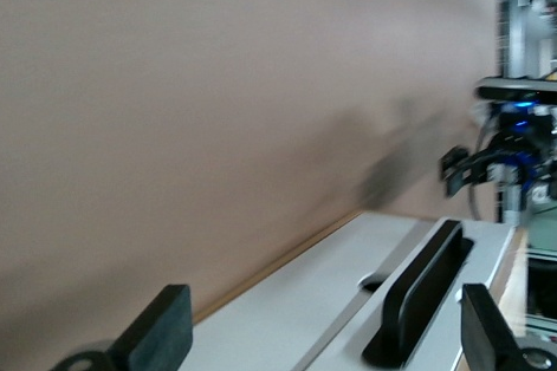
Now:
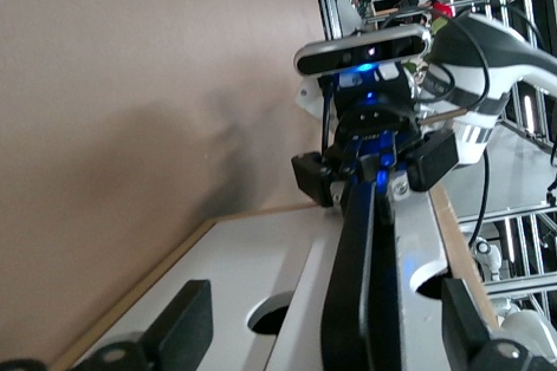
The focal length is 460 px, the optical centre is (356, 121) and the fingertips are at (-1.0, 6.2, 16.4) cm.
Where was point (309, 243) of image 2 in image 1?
[414, 245]
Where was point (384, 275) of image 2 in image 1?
[449, 276]
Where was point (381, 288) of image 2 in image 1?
[441, 288]
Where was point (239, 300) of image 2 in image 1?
[356, 269]
